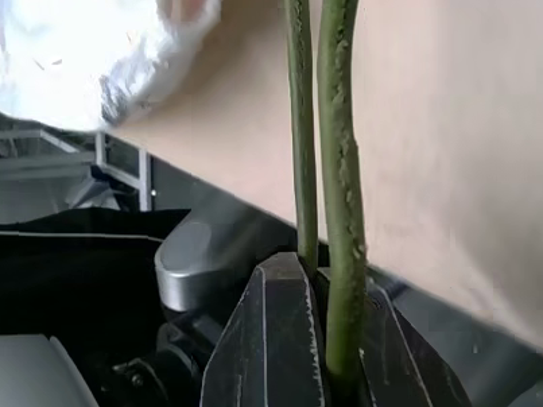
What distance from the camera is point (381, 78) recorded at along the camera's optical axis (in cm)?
12.9

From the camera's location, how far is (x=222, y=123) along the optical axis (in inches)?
7.02

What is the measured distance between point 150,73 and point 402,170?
9.2 cm

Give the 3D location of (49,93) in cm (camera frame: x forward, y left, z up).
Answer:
(28.8, 11.7, 5.8)

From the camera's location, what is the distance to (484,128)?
0.111 m

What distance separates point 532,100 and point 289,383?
0.075 metres

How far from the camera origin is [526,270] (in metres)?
0.107

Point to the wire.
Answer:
(337, 193)

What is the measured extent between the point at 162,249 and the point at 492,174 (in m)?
0.392

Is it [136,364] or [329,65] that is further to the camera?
[136,364]

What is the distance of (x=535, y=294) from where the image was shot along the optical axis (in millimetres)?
106

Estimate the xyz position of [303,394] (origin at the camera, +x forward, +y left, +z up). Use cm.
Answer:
(5.9, -0.4, -2.1)

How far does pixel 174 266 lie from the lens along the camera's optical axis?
444 millimetres

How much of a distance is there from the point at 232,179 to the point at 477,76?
89 millimetres

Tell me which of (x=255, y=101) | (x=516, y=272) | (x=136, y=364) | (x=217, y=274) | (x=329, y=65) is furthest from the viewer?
(x=217, y=274)

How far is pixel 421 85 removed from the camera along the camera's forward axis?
12.1 cm

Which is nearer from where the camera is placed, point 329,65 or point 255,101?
point 329,65

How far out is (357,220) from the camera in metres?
0.062
